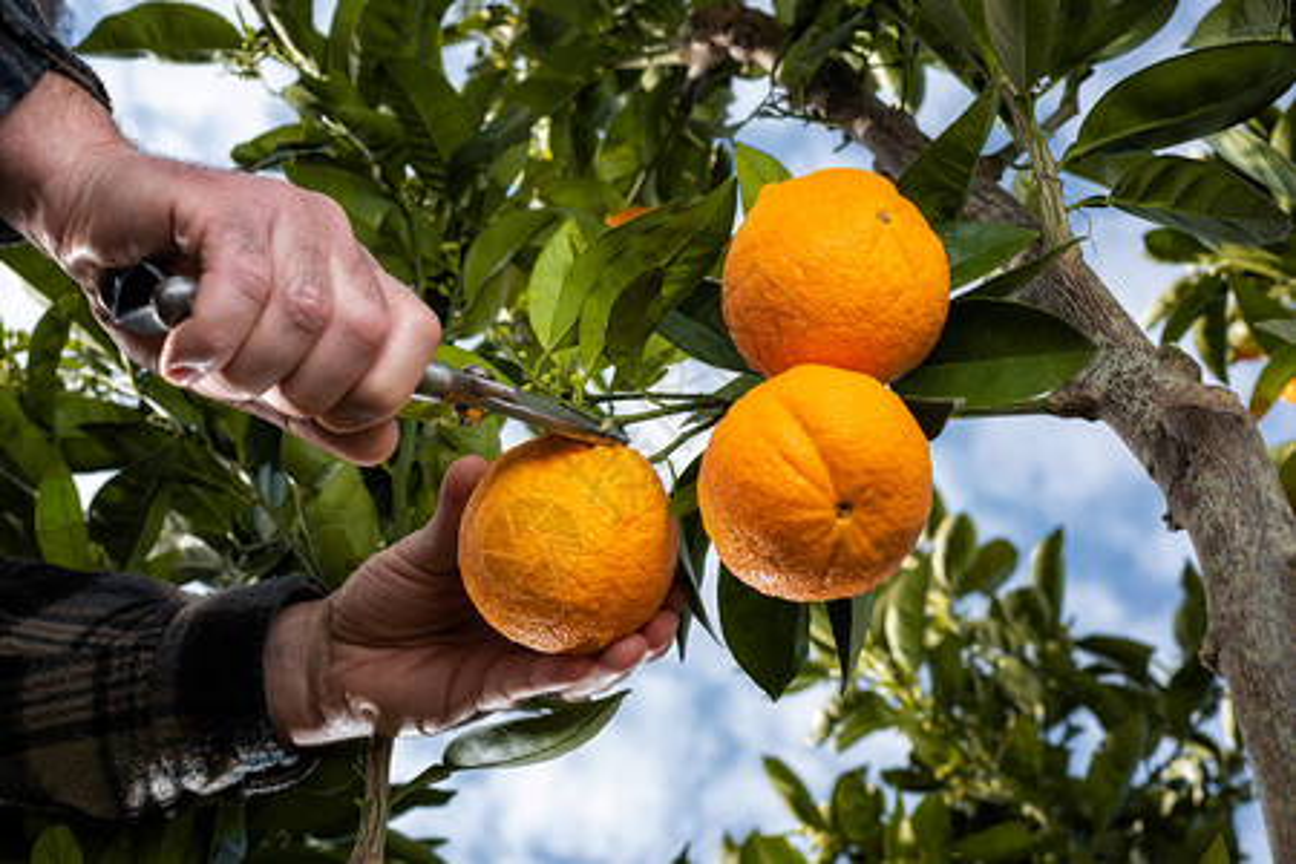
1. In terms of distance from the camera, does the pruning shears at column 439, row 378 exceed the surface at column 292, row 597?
nope
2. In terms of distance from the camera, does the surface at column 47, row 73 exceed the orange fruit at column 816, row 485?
yep
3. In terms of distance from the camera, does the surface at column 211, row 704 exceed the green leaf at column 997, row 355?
yep
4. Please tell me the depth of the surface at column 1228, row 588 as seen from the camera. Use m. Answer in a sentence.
Relative to the camera, the surface at column 1228, row 588 sits at a depth of 0.608 metres.
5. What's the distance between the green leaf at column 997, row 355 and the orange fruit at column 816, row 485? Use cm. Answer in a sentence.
As the crow flies, the green leaf at column 997, row 355 to the orange fruit at column 816, row 485 is 8.9 centimetres.
